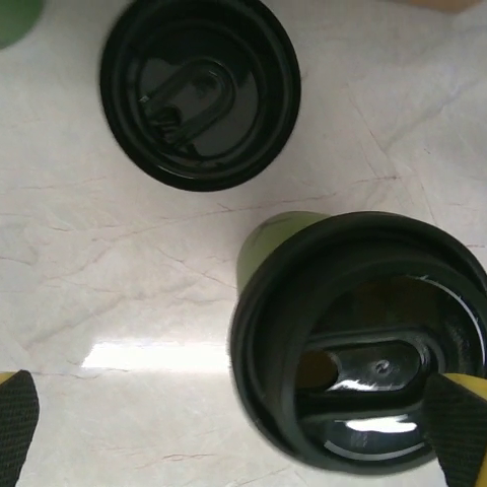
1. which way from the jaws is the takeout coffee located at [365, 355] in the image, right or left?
right
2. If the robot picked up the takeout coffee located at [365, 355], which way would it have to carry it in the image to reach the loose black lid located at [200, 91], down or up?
up
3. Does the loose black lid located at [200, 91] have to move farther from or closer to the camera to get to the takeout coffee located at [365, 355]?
closer
